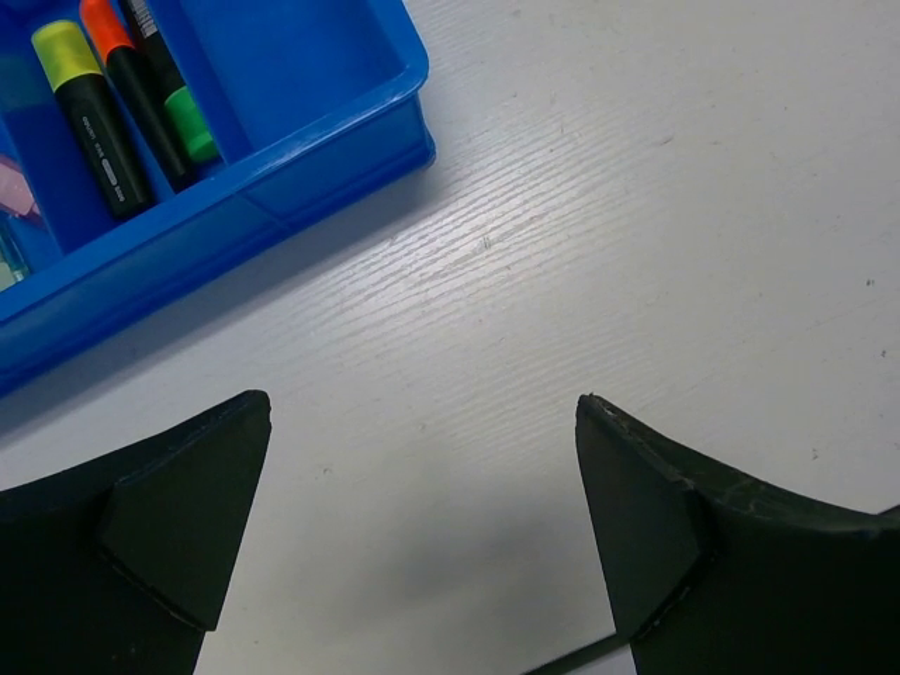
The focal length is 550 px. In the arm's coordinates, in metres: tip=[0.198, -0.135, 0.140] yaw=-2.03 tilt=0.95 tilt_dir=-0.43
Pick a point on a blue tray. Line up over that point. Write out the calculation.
Blue tray: pixel (304, 85)
Going straight down, the gripper lands at: (442, 393)
Error right in the image ≈ -0.073 m
Error up in the image ≈ 0.161 m
Image right, in the arm's axes = (cos(yaw), sin(yaw)) = (cos(-2.03), sin(-2.03)) = (-0.443, -0.896)
Image up, in the arm's axes = (-sin(yaw), cos(yaw)) = (0.896, -0.443)
Move = error right × image right + error up × image up = -0.073 × (-0.443, -0.896) + 0.161 × (0.896, -0.443) = (0.177, -0.006) m
Goal = tip + move = (0.198, -0.135) + (0.177, -0.006) = (0.375, -0.141) m
Length of the move = √(0.177² + (-0.006)²) = 0.177 m
Lined up before the move (within 0.02 m)? 0.177 ≥ 0.02, so no
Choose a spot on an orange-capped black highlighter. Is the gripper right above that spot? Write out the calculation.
Orange-capped black highlighter: pixel (130, 71)
Going straight down, the gripper lands at: (442, 393)
Error right in the image ≈ -0.155 m
Error up in the image ≈ 0.160 m
Image right, in the arm's axes = (cos(yaw), sin(yaw)) = (cos(-2.03), sin(-2.03)) = (-0.443, -0.896)
Image up, in the arm's axes = (-sin(yaw), cos(yaw)) = (0.896, -0.443)
Move = error right × image right + error up × image up = -0.155 × (-0.443, -0.896) + 0.160 × (0.896, -0.443) = (0.212, 0.068) m
Goal = tip + move = (0.198, -0.135) + (0.212, 0.068) = (0.410, -0.067) m
Length of the move = √(0.212² + 0.068²) = 0.223 m
Lined up (within 0.02 m)? 0.223 ≥ 0.02, so no
